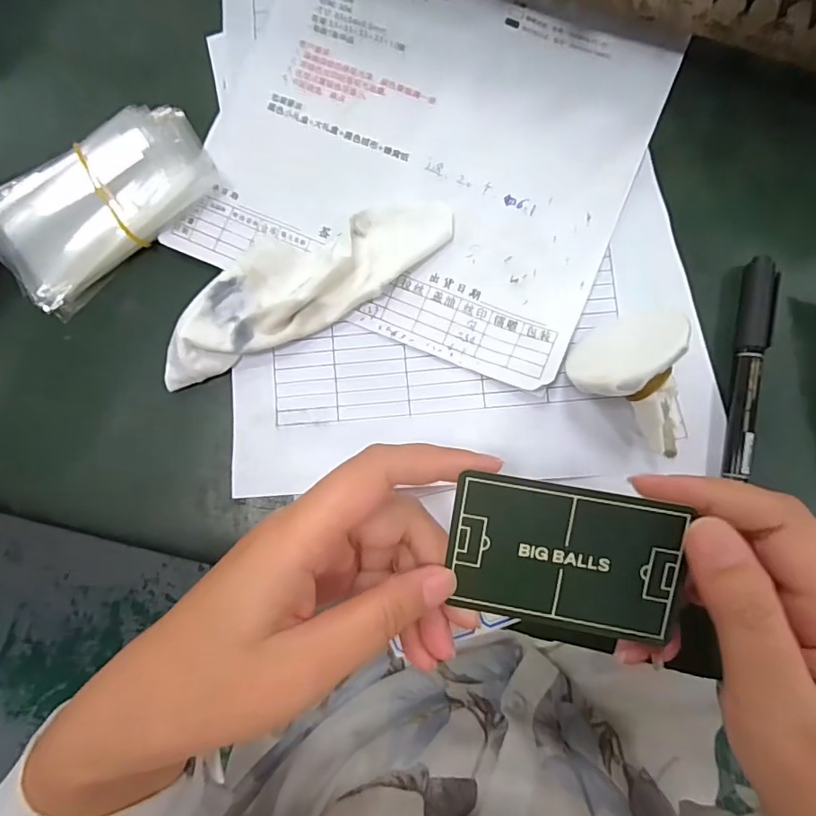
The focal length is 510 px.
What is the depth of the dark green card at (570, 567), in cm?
18.8
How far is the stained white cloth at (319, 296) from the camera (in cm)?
24.7
